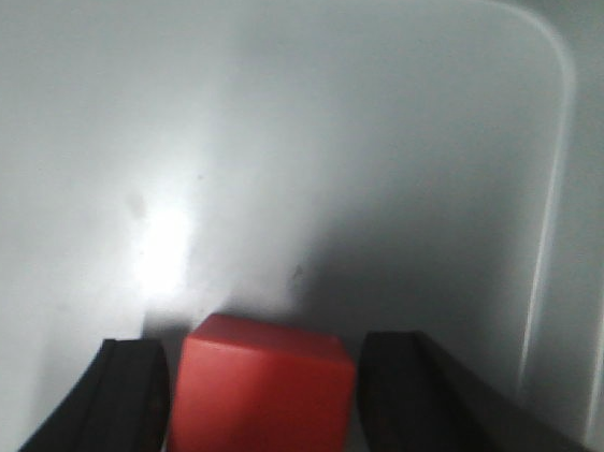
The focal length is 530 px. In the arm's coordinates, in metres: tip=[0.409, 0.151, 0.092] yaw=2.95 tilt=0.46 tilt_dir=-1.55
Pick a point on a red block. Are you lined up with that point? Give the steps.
Red block: at (261, 409)
Going straight down, the gripper lands at: (260, 359)
Error right in the picture ≈ 0.001 m
Error up in the picture ≈ -0.007 m
Picture right, in the arm's axes = (cos(yaw), sin(yaw)) = (cos(2.95), sin(2.95)) = (-0.982, 0.190)
Picture up, in the arm's axes = (-sin(yaw), cos(yaw)) = (-0.190, -0.982)
Move = error right × picture right + error up × picture up = 0.001 × (-0.982, 0.190) + (-0.007) × (-0.190, -0.982) = (0.000, 0.007) m
Goal = tip + move = (0.409, 0.151) + (0.000, 0.007) = (0.409, 0.158) m
Distance to move = √(0.000² + 0.007²) = 0.007 m
Lined up (within 0.02 m)? 0.007 < 0.02, so yes
